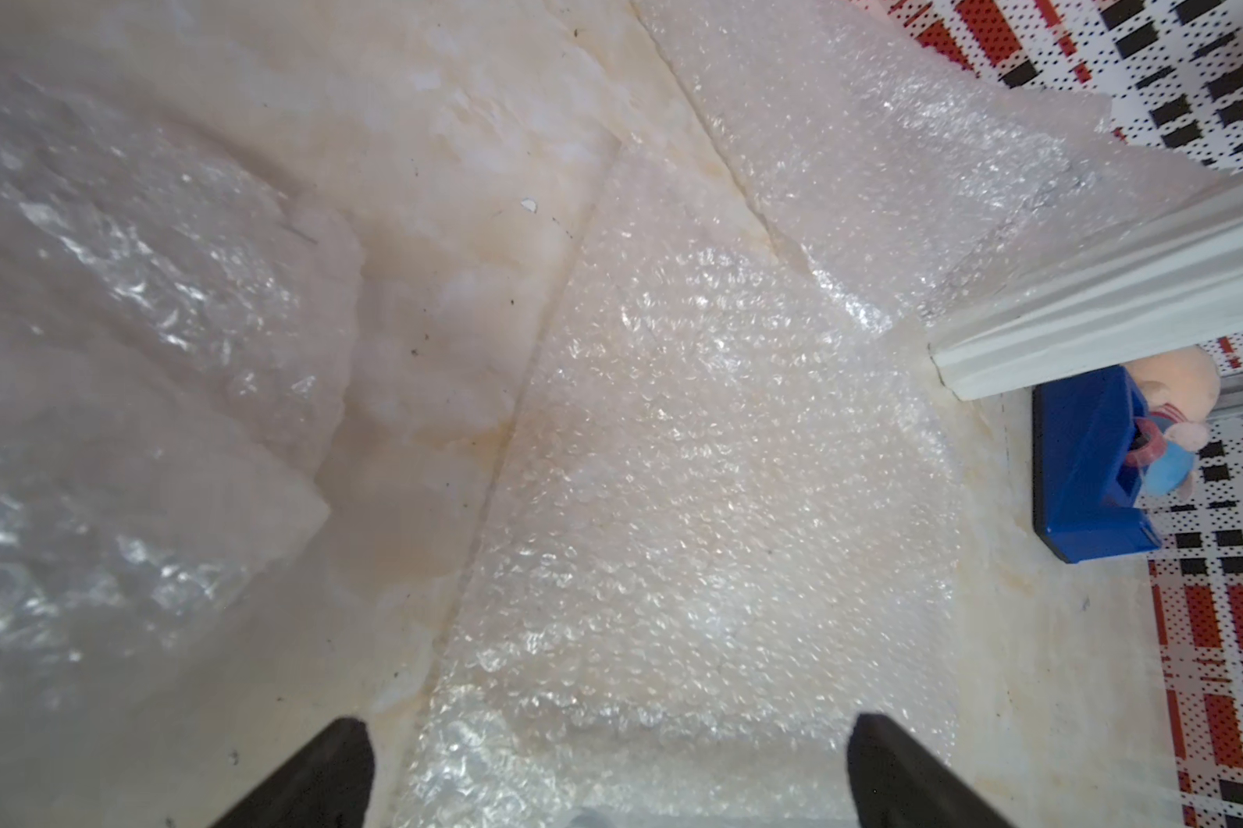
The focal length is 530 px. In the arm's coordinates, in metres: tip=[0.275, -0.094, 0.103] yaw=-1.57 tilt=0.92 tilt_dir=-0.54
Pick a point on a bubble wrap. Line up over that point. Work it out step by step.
Bubble wrap: pixel (703, 485)
Spot straight below the gripper: (445, 687)
Offset right in the picture: about 0.113 m
Offset up in the picture: about 0.074 m
Picture right, in the arm's axes = (cos(yaw), sin(yaw)) = (cos(-1.57), sin(-1.57)) = (0.001, -1.000)
Picture up, in the arm's axes = (-sin(yaw), cos(yaw)) = (1.000, 0.001)
Move = offset right * picture right + offset up * picture up = 0.113 * (0.001, -1.000) + 0.074 * (1.000, 0.001) = (0.074, -0.113) m
New position = tip + move = (0.275, -0.094) + (0.074, -0.113) = (0.349, -0.207) m
Length of the move = sqrt(0.074^2 + (-0.113)^2) = 0.135 m
Lined up before moving (within 0.02 m)? 0.135 >= 0.02, so no
